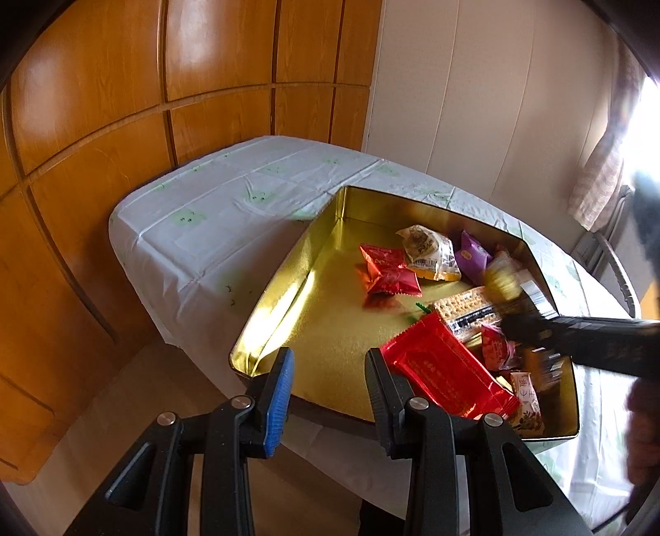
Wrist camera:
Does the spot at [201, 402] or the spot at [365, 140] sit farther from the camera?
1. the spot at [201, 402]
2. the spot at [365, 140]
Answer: 2
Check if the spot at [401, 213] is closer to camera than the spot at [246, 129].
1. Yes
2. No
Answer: 1
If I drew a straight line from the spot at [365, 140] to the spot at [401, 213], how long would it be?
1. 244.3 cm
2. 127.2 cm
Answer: 2
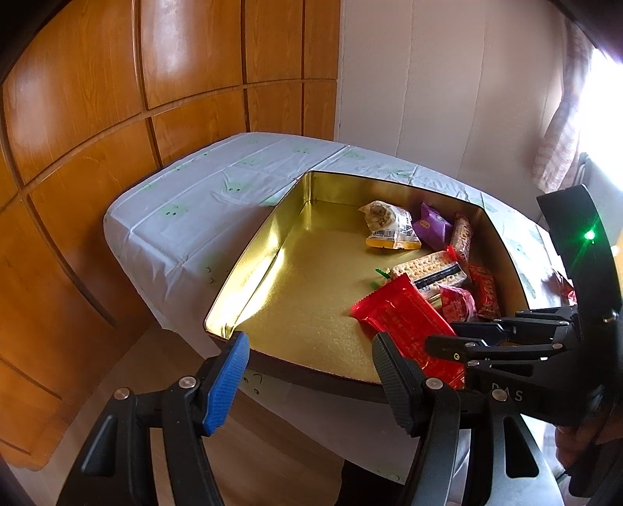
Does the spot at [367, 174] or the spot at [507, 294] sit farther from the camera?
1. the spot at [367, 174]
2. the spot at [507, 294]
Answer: 1
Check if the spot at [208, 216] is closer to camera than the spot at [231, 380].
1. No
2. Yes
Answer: 1
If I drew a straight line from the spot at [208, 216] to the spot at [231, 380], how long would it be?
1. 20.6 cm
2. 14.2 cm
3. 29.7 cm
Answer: 3
